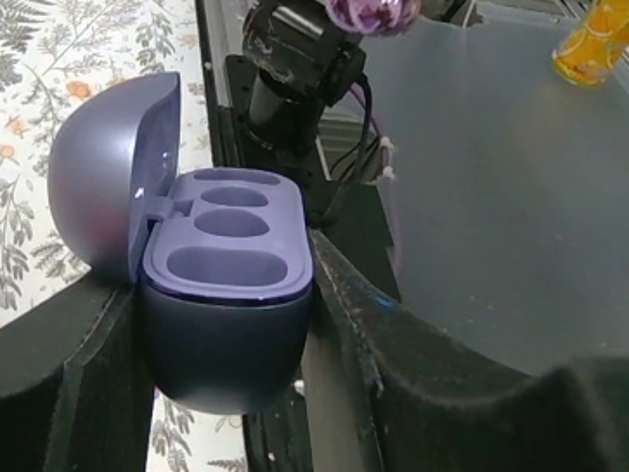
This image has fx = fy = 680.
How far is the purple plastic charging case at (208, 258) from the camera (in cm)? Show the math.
Actual size ~ 5.4 cm
Edge pixels: (101, 92), (289, 382)
Apparent size = sqrt((289 - 101)**2 + (382 - 92)**2) = 346 px
Distance from the camera = focal length * actual size / apparent size = 680 * 5.4 / 346 = 10.6 cm
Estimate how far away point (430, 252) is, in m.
0.538
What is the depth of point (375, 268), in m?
0.510
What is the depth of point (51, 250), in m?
0.455
